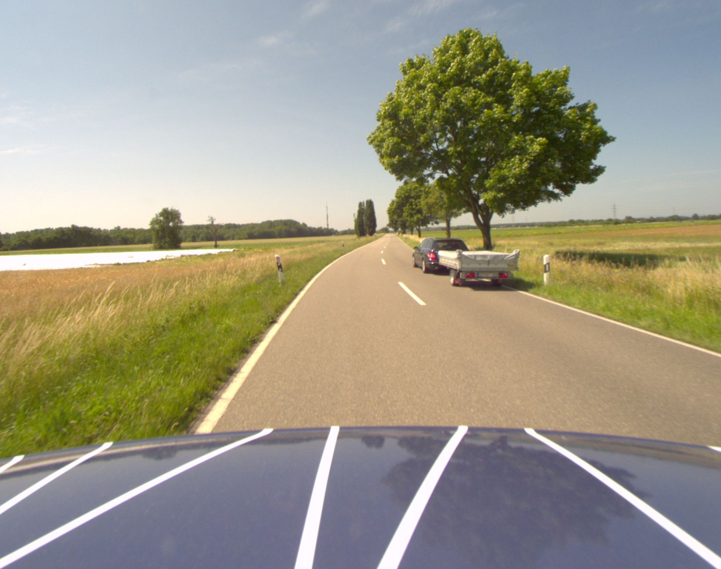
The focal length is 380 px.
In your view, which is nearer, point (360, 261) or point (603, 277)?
point (603, 277)

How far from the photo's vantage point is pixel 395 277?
1485 cm

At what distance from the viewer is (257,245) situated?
7825cm

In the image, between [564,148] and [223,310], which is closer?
[223,310]

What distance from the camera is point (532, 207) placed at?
19.7 m

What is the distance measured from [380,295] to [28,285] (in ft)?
68.6

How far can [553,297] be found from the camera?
973cm

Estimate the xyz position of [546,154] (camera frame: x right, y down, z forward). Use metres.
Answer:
(8.53, -6.01, 17.41)

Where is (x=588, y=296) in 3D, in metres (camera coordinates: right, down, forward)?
(5.39, 0.25, 9.49)

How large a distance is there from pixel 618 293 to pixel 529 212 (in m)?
11.9

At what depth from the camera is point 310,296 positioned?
33.8ft

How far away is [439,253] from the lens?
12786 mm

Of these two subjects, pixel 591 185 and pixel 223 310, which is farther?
pixel 591 185

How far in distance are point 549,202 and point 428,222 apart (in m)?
53.2

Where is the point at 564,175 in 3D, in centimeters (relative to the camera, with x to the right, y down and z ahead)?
(965, -520, 1815)

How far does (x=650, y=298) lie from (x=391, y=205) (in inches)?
2655

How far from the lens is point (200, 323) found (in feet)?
23.3

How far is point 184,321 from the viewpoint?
23.9 ft

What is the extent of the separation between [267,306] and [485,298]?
561 centimetres

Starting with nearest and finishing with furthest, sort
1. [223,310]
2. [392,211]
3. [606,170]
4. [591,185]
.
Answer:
1. [223,310]
2. [606,170]
3. [591,185]
4. [392,211]

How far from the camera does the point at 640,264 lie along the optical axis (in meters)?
19.3

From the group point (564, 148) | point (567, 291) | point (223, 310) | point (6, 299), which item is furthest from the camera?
point (564, 148)

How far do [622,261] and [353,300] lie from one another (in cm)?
1807
